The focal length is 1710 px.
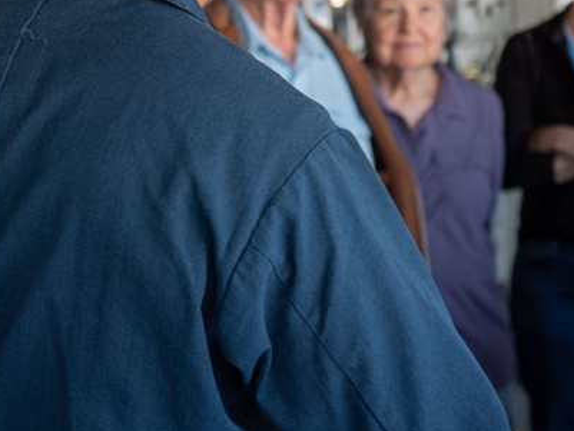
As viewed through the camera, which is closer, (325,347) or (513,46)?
(325,347)

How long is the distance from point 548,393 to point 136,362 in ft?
8.40

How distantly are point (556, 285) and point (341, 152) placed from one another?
2.48 meters

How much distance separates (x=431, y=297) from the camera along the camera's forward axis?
1256 millimetres

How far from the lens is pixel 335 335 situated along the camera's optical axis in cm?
119

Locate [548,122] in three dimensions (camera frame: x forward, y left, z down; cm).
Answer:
(368, -57, -20)

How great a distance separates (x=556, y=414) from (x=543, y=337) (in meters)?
0.18

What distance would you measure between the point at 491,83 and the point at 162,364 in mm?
4505

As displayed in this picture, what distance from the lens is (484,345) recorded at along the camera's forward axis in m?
3.21

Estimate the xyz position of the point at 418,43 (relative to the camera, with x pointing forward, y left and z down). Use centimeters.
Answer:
(323, -25, -33)

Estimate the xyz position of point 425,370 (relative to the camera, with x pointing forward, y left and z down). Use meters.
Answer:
(1.23, -0.10, 0.11)

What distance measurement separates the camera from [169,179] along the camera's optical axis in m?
1.19

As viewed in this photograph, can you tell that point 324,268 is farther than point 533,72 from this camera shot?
No

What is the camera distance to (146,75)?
1.21m

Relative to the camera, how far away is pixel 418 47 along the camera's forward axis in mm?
3228

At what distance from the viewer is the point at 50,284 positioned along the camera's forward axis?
47.7 inches

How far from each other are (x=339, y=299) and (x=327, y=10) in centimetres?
371

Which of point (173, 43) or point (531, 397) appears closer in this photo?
point (173, 43)

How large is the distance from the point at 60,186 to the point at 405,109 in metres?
2.08

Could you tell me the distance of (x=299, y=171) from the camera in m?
1.19

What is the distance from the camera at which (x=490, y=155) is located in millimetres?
3298
